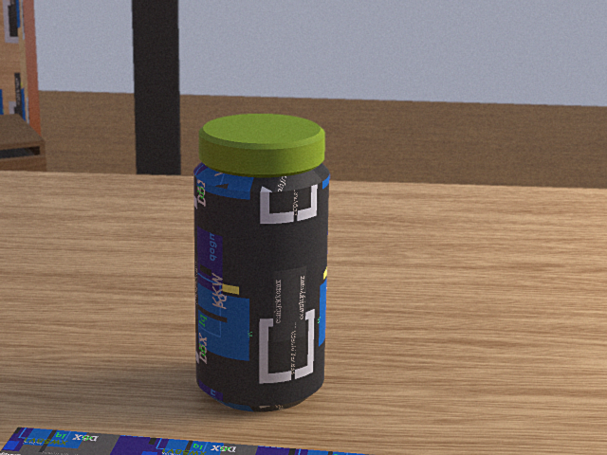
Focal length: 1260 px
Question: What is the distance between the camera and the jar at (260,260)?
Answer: 54 cm

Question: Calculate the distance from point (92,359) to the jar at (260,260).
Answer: 13 cm

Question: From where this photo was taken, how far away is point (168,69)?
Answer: 298 cm

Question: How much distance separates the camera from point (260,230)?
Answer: 54 cm

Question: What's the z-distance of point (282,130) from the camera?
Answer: 55 cm

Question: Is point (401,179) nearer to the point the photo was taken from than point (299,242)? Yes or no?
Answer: no

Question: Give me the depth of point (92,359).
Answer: 62 cm

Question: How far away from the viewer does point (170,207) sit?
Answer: 85 cm

